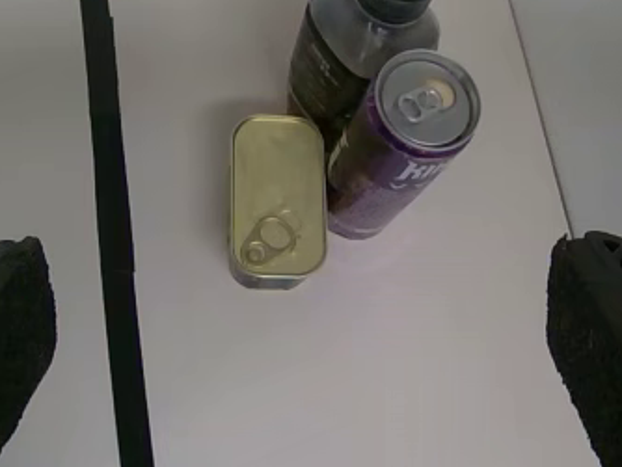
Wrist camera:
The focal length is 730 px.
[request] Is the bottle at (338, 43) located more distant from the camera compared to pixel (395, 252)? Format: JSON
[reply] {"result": false}
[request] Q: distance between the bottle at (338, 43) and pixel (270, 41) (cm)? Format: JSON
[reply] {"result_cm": 14.2}
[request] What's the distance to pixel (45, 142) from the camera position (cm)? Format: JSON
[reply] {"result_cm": 46.6}
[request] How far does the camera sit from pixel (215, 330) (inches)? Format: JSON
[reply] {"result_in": 17.8}
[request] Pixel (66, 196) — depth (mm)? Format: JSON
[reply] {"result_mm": 458}
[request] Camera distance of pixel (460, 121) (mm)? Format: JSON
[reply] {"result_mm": 352}
